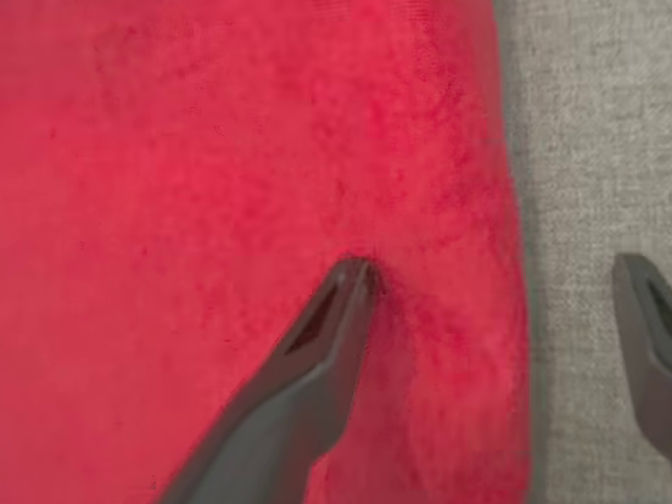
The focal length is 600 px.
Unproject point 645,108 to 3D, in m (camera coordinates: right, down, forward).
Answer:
(0.053, -0.025, 0.095)

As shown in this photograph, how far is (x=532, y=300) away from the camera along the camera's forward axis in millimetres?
105

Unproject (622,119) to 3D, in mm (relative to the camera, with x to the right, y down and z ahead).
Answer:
(50, -23, 97)

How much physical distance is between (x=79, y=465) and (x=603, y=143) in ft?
0.47

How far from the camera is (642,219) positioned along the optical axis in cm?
9.6

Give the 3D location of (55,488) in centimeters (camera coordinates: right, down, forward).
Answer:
(-6.8, 5.8, 16.7)

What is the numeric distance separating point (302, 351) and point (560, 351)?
0.154 ft

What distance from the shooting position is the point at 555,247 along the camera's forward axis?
104 mm

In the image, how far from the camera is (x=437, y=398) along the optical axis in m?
0.10

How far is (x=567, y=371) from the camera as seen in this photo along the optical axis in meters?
0.10

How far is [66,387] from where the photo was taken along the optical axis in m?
0.16

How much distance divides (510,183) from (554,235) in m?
0.01

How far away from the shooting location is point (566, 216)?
10.2cm

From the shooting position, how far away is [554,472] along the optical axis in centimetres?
10.5

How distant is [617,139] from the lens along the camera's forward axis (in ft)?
0.32
